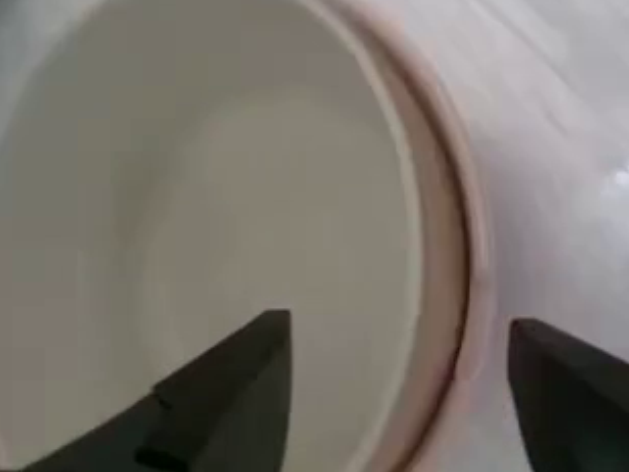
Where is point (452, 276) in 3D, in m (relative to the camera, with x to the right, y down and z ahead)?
(0.039, 0.011, 0.186)

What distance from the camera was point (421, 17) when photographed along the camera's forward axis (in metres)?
0.292

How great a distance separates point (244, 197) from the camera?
0.924 ft

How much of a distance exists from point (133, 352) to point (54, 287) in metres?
0.042

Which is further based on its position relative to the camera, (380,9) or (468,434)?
(380,9)

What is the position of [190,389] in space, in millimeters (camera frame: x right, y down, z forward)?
(-14, 17, 76)

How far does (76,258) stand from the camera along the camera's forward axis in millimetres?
273

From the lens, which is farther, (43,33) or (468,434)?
(43,33)

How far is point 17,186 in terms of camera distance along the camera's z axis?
0.840 ft

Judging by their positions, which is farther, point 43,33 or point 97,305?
point 43,33

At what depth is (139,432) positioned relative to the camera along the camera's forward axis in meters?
0.066

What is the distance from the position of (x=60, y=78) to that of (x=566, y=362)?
0.218 m

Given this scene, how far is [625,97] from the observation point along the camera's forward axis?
24.2cm

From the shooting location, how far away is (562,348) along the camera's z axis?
0.090 metres

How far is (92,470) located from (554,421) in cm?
5.9

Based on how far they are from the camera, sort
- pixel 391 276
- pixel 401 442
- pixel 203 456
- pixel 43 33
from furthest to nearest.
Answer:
pixel 43 33
pixel 391 276
pixel 401 442
pixel 203 456

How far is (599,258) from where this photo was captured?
23.6cm

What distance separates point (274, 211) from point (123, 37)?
88 millimetres

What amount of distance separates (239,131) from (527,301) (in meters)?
0.132

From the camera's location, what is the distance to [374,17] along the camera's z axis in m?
0.290

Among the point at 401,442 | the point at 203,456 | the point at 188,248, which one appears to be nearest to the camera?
the point at 203,456

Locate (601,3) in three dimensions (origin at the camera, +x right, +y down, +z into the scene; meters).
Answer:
(0.112, -0.091, 0.253)

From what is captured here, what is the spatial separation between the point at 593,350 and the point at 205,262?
217mm
